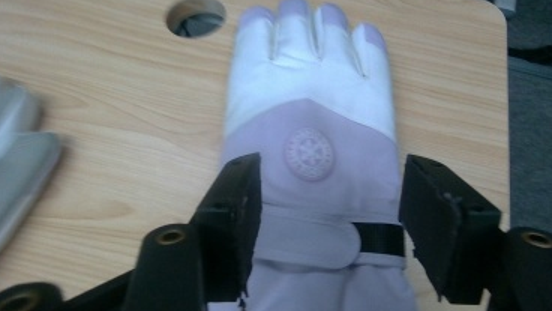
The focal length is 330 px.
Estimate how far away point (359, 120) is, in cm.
18.9
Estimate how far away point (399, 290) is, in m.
0.15
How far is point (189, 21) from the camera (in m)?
0.28
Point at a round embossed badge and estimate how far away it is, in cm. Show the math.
Location: (309, 158)
Edges: (291, 137), (328, 174)
Apparent size = sqrt((328 - 291)**2 + (174 - 137)**2) = 52 px
Actual size ~ 2.8 cm
Distance = focal length * actual size / apparent size = 330 * 2.8 / 52 = 17.8 cm
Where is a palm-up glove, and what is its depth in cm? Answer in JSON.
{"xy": [332, 298], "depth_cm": 14.9}
